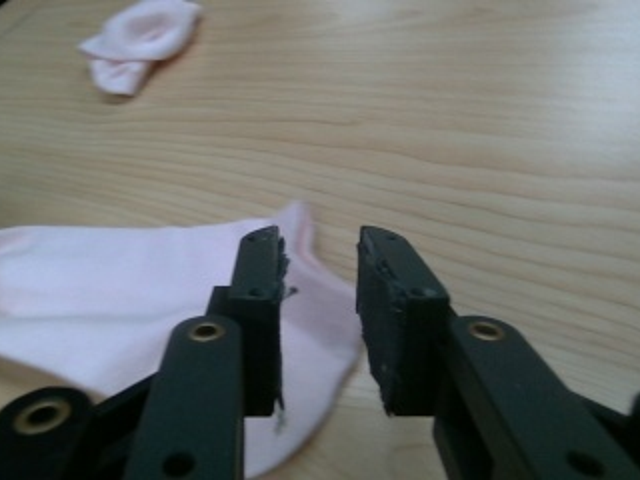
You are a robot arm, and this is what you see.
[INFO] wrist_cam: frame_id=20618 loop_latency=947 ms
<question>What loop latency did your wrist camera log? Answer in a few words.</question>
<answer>947 ms</answer>
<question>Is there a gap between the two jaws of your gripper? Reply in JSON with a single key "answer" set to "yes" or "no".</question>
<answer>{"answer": "yes"}</answer>
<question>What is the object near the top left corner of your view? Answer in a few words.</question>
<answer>A bunched-up pale pink cloth, probably a sock.</answer>
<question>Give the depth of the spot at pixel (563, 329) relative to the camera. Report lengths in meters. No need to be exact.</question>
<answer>0.13 m</answer>
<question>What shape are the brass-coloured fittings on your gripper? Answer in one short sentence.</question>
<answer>They are round rings with a hole in the middle.</answer>
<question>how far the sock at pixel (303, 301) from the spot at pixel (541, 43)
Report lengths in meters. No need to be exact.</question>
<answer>0.17 m</answer>
